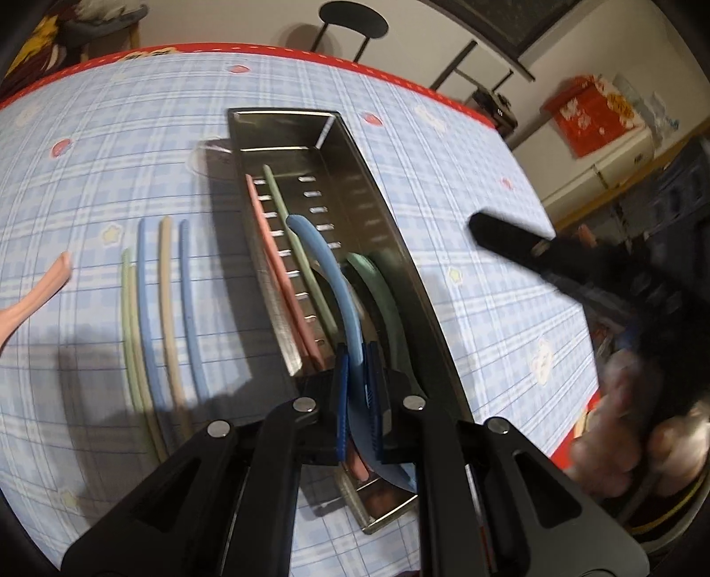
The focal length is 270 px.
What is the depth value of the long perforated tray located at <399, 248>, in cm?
17.3 cm
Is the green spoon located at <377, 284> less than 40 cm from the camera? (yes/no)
yes
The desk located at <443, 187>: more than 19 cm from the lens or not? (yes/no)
yes
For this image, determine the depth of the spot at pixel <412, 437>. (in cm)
6.6 cm
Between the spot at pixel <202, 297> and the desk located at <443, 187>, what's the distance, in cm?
27.4 cm
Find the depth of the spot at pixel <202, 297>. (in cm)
14.6 cm
